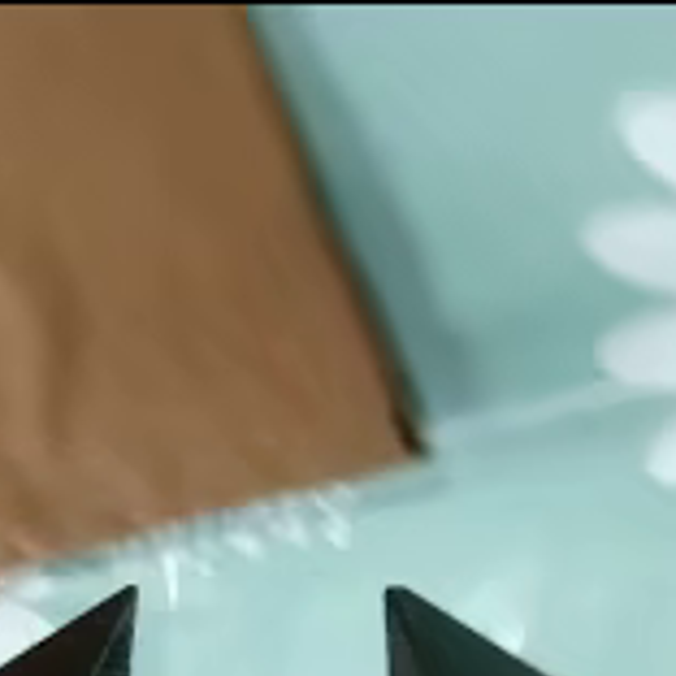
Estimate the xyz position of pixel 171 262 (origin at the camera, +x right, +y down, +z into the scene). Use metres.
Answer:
(-0.041, -0.019, 0.242)

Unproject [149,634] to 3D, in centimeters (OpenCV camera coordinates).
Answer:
(-5.9, 9.3, 30.2)

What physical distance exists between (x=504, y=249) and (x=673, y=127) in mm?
37

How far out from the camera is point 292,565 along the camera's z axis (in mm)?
256

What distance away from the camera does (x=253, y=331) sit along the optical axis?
23.6 cm

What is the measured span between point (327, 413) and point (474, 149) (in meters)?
0.072

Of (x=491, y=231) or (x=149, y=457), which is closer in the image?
(x=491, y=231)

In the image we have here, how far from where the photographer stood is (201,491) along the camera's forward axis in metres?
0.265

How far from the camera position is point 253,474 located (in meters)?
0.252

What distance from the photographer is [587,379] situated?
0.195 metres

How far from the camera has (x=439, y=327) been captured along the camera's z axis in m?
0.209

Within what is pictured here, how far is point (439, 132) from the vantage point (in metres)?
0.195

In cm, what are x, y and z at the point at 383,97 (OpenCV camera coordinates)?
(0.9, -4.7, 19.9)

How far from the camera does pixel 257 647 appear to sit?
0.276 m

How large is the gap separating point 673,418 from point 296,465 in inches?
3.60

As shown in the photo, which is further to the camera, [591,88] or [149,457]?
[149,457]

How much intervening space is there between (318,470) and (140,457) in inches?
2.38

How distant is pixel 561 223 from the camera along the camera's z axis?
188mm

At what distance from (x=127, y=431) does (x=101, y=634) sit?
0.117m

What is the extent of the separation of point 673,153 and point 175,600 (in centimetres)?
18.8
